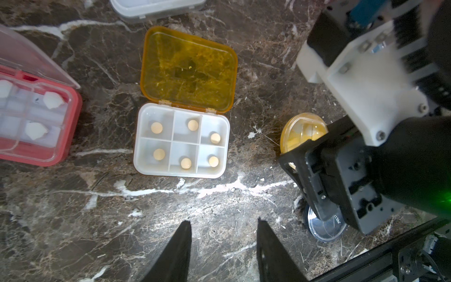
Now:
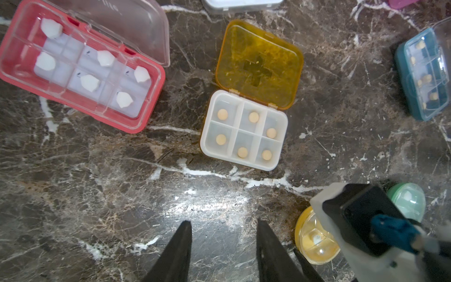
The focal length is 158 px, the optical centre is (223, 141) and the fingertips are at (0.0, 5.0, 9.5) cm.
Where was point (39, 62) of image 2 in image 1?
out of view
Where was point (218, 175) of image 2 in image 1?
[164, 191]
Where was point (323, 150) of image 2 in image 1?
[276, 146]
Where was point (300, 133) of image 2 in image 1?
[248, 133]
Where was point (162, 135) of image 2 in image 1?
[92, 160]
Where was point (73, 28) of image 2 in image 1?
out of view
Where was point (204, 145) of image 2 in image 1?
[137, 164]
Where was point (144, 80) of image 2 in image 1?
[57, 106]
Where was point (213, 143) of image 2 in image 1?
[150, 159]
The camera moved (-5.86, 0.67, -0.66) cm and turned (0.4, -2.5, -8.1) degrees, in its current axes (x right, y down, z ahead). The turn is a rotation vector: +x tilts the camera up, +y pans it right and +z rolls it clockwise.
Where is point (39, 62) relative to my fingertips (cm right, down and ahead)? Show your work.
In image 1: out of view, so can't triangulate
Depth by eye ~ 13.2 cm
Right of the camera ~ -15.4 cm
Down from the camera ~ -6.2 cm
Offset = (right, down, depth) - fingertips = (-15.4, -6.2, 13.2) - (0.0, 5.0, 9.5) = (-15.4, -11.2, 3.7) cm
Between the fingers? no
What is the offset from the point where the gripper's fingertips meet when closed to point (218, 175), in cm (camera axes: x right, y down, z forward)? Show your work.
In image 1: (164, 191)
Lens distortion: small
Without the rotation = (164, 191) rotated by (-0.4, 2.5, 8.1) degrees = (165, 183)
Shift in x = 165 - 218 = -53 px
Pixels from centre = 165 - 223 = -58 px
Depth = (focal length * move right - pixels from centre * move ahead) / shift = (158 * (-5.86) - (-58) * (-0.66)) / (-53) = (-925.88 - 38.28) / (-53) = -964.16 / (-53) = 18.2 cm
Right of the camera ~ -0.5 cm
Down from the camera ~ 3.7 cm
Offset = (right, down, depth) - fingertips = (-0.5, 3.7, 18.2) - (0.0, 5.0, 9.5) = (-0.5, -1.3, 8.7) cm
Between the fingers? no
